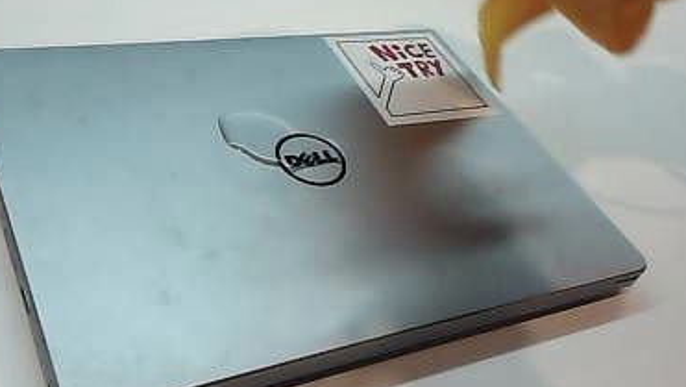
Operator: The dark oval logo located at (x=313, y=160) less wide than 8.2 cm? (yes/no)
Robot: yes
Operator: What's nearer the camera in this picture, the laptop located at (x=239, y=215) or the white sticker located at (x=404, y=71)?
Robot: the laptop
